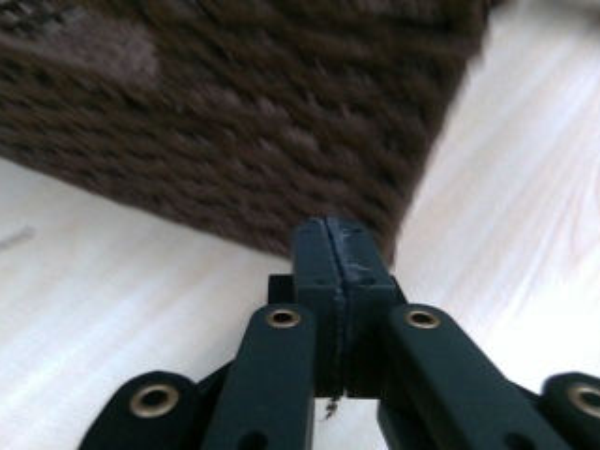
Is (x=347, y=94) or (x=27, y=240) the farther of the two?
(x=27, y=240)

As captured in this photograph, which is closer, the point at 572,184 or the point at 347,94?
the point at 347,94

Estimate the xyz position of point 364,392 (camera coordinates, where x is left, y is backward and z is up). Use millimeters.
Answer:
(-13, -83, -34)

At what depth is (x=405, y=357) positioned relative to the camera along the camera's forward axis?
0.065 m

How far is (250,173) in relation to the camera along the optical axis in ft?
0.488

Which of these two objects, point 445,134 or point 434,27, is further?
point 445,134

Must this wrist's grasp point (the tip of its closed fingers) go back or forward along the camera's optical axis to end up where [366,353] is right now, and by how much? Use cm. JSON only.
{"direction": "back", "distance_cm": 3.1}

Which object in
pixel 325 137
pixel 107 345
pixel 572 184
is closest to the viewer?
pixel 325 137

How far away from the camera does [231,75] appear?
0.121 m

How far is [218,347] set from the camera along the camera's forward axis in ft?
0.513

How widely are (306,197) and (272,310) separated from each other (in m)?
0.075

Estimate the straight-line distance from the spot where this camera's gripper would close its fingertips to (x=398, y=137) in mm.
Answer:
38

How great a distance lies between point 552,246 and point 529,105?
118 mm

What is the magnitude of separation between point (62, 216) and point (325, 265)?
155 millimetres

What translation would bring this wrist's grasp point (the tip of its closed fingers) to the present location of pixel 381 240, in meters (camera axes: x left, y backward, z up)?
(-0.021, -0.031, 0.001)

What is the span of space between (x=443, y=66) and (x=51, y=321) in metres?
0.164

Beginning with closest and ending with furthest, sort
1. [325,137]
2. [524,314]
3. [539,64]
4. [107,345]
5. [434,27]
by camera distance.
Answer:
[434,27]
[325,137]
[107,345]
[524,314]
[539,64]

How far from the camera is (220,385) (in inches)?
2.53

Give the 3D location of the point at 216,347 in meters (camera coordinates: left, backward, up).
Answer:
(0.032, -0.156, -0.048)

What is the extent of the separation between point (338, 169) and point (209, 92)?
4.8cm

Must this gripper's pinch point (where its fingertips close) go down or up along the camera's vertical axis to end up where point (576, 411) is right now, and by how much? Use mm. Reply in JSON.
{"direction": "down", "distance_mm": 18}

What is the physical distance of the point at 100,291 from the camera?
166 mm

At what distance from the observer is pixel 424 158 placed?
0.120 metres

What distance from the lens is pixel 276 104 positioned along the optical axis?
0.123 meters

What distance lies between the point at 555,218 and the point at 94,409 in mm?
225

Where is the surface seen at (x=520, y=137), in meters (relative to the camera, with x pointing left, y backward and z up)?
(-0.133, -0.248, 0.053)

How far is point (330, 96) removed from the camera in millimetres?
115
